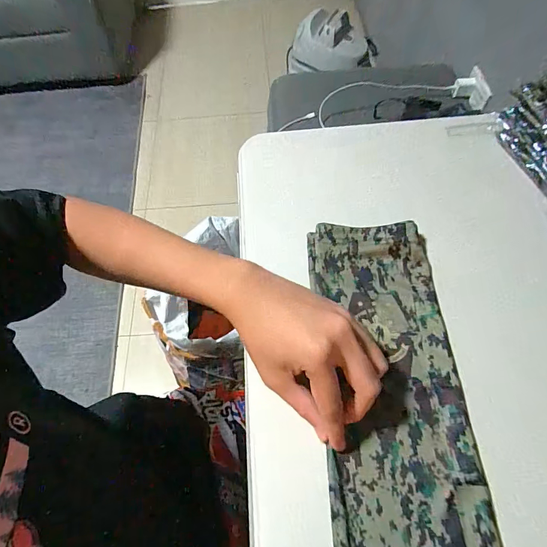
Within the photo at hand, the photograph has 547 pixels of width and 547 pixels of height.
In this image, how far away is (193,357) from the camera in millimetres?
658

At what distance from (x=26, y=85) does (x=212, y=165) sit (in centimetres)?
95.1

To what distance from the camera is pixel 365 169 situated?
524mm

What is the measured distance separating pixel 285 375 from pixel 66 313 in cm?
105.8

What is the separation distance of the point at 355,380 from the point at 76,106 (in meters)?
1.906

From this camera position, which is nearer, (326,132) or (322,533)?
(322,533)

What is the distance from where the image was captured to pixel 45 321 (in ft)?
3.662

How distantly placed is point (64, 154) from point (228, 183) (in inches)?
29.31

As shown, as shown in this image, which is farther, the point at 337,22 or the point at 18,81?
the point at 18,81

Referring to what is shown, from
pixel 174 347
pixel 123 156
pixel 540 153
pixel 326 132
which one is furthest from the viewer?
pixel 123 156

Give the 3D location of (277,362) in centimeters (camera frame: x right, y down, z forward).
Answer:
(0.1, 6.9, 29.6)

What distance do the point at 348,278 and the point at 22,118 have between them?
188.7 centimetres

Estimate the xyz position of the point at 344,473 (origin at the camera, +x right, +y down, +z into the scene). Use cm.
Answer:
(5.3, 15.6, 29.9)

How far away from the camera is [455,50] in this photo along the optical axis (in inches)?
49.50

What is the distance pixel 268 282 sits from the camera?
322 mm

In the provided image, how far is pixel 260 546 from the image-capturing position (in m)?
0.302

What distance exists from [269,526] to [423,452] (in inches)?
5.45

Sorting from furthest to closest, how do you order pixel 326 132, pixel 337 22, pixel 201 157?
pixel 201 157, pixel 337 22, pixel 326 132

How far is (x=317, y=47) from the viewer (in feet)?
4.659

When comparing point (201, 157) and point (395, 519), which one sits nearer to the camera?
point (395, 519)

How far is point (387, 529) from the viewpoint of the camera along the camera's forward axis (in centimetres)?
28.2

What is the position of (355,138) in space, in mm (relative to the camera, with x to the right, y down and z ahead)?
(102, -173, 506)

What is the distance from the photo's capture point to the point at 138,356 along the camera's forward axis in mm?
1139
